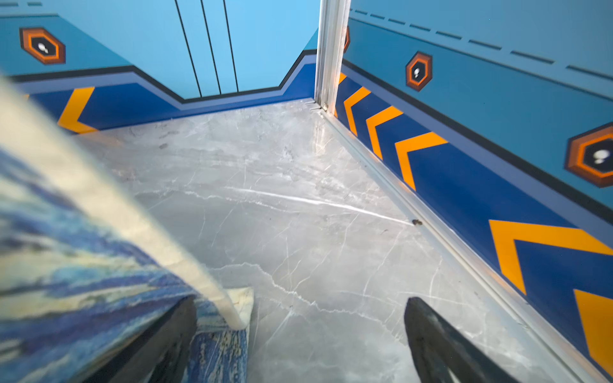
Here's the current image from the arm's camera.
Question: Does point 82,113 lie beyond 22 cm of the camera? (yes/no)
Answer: Yes

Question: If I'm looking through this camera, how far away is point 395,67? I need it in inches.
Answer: 13.0 in.

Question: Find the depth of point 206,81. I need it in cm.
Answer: Roughly 41.2 cm from the viewpoint.

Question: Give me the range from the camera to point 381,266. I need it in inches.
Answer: That's 8.2 in.

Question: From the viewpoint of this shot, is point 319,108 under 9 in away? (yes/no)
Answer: No

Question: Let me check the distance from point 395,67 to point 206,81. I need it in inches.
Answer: That's roughly 13.3 in.

